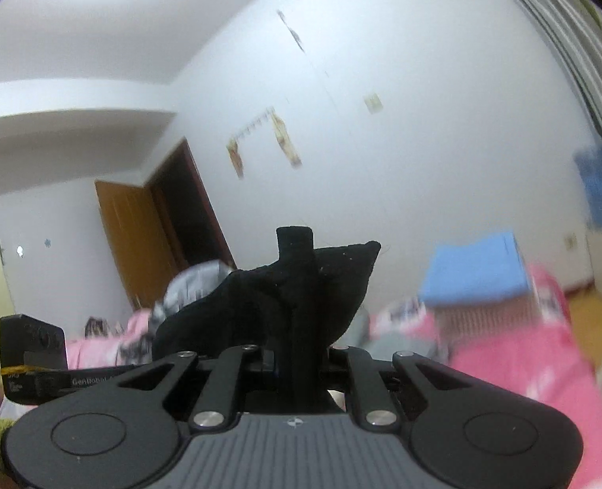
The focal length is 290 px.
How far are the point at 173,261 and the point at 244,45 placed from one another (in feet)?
6.60

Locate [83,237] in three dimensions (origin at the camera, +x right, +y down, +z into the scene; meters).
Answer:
(-1.878, -0.091, 2.041)

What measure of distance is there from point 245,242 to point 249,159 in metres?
0.60

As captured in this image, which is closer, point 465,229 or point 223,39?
point 465,229

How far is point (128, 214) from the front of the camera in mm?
2295

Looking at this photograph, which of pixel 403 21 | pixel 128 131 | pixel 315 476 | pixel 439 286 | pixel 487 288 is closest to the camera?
pixel 315 476

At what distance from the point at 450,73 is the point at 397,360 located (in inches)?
64.08

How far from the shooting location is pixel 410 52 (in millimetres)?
1267

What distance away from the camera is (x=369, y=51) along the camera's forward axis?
138.1 centimetres

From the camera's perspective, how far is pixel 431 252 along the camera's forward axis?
1.48m

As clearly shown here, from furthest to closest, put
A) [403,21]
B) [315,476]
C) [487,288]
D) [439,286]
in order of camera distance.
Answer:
[403,21] > [439,286] > [487,288] > [315,476]

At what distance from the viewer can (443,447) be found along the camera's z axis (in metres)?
0.04

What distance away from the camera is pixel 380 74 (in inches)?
54.67

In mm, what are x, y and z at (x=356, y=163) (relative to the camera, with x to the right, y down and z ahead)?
(312, -452, 1582)

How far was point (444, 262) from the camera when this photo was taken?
0.61 meters

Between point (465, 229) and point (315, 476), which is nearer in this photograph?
point (315, 476)

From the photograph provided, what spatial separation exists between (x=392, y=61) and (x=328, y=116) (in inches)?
20.00

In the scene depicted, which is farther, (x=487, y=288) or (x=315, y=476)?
(x=487, y=288)

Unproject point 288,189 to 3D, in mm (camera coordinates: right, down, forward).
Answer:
(-78, -351, 1840)

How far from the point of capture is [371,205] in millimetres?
1593

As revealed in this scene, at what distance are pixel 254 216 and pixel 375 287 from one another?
943 mm

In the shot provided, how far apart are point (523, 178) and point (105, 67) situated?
2939 mm

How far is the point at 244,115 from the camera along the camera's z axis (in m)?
1.89
